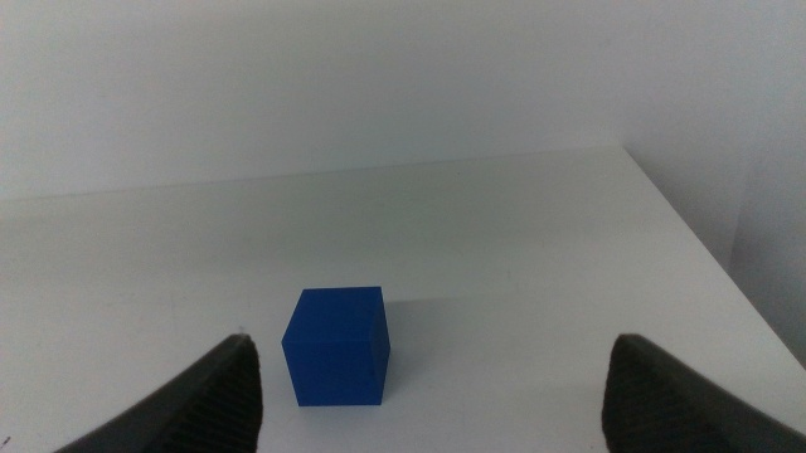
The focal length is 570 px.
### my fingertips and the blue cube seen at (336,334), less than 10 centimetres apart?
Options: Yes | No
No

